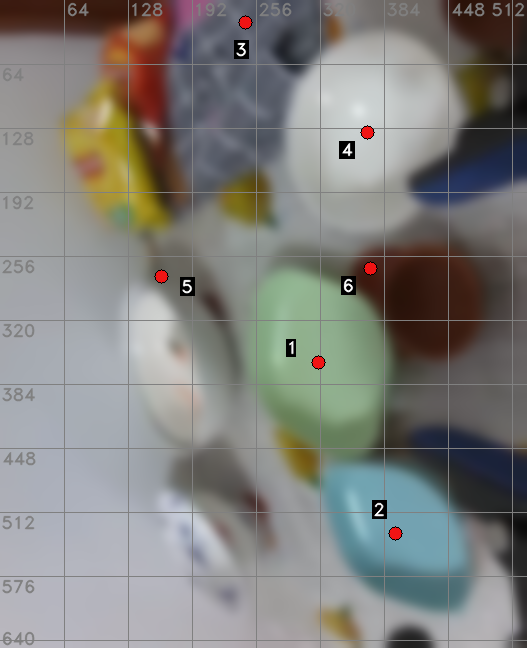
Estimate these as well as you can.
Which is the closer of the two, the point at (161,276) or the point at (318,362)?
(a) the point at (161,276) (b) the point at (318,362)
b
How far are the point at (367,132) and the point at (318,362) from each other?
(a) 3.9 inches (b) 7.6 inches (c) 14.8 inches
b
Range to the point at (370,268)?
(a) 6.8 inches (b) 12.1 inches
b
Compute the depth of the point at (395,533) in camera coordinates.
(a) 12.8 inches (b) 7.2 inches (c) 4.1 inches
a
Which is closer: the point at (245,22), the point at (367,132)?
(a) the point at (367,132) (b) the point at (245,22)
a
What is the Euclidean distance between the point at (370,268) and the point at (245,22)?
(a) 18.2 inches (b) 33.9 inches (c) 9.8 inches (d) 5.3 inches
c
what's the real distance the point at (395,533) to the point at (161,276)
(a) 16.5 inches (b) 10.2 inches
a
